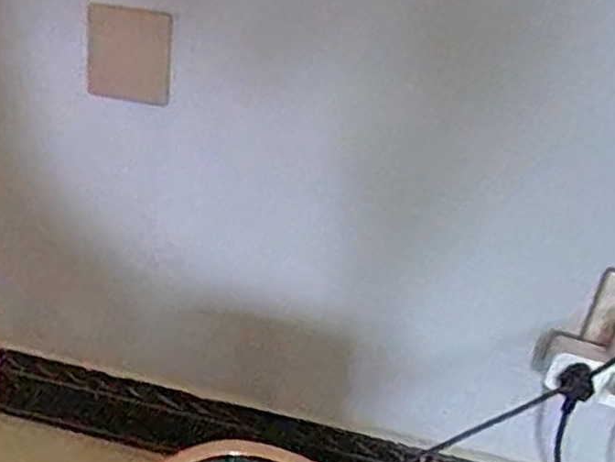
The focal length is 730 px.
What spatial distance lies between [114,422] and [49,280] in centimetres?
17.4

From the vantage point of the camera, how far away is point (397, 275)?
2.221ft

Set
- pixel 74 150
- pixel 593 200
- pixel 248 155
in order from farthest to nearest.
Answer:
pixel 74 150, pixel 248 155, pixel 593 200

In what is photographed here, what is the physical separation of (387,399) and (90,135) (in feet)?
1.32

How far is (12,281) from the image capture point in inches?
30.78

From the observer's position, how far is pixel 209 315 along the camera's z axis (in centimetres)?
75.8

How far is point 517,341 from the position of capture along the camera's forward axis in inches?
27.72

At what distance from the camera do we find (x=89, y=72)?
27.02 inches

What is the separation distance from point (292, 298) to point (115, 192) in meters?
0.21

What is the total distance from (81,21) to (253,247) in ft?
0.87

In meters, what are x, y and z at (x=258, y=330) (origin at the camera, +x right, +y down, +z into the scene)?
(-0.051, 0.102, 0.747)

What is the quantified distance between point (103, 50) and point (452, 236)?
1.174ft

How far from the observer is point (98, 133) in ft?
2.35

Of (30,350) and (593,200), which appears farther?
(30,350)

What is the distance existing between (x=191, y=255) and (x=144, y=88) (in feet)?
0.58

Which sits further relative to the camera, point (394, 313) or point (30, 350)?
point (30, 350)

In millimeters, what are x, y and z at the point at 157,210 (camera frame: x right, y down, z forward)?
(-152, -21, 735)

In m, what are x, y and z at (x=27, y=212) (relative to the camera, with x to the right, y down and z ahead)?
(-0.299, -0.020, 0.766)

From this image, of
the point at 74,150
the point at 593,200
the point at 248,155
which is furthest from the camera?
the point at 74,150

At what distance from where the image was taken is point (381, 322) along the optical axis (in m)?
0.71

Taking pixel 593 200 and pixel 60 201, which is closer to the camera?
pixel 593 200

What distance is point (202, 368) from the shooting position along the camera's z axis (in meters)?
0.77

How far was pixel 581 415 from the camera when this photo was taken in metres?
0.69
